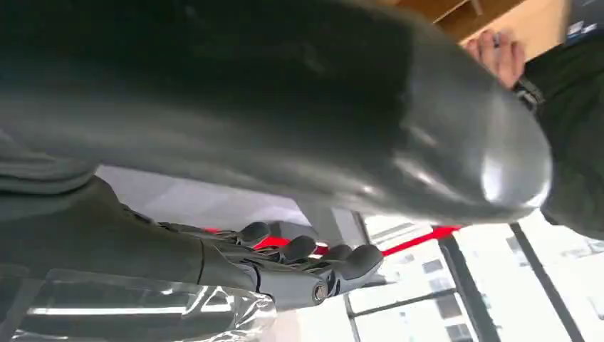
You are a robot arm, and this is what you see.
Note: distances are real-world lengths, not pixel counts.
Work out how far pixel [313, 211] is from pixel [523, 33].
106.1 centimetres.
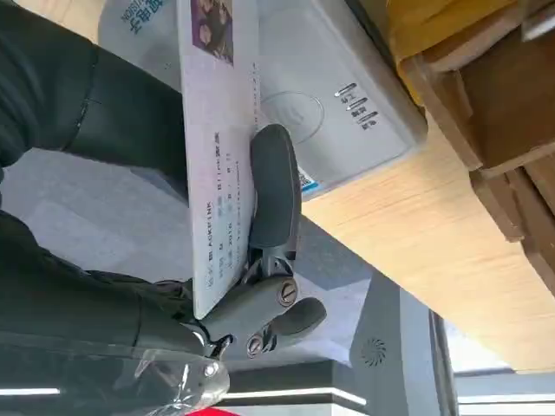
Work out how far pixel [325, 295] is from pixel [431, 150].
203.0 centimetres.
